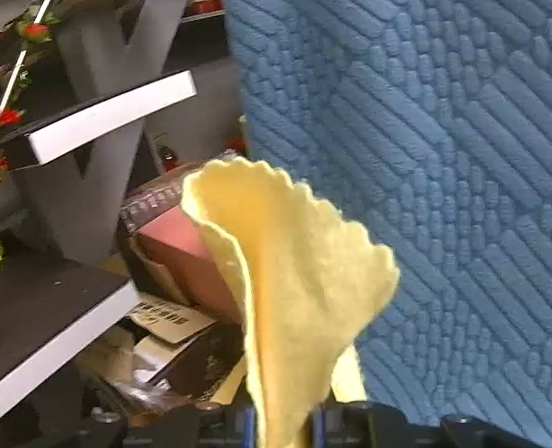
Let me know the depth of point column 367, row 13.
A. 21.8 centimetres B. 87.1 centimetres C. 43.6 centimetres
A.
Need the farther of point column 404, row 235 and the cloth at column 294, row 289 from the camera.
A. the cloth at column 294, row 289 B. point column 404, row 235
B.
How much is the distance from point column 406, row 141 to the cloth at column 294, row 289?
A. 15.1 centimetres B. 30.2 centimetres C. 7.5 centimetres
A.
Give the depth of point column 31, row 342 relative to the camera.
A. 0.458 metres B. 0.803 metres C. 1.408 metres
A.
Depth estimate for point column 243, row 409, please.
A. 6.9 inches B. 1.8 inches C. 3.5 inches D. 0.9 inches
C.
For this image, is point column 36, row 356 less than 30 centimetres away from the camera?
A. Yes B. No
B.
